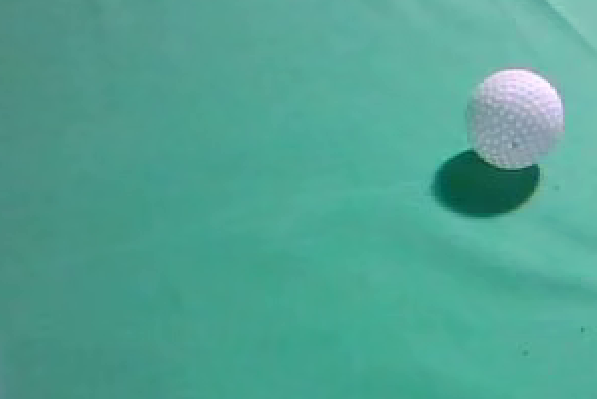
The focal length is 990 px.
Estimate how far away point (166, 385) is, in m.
0.330
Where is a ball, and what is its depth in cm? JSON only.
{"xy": [515, 110], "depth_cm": 39.0}
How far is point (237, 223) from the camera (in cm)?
38.9
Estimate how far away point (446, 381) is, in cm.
33.5
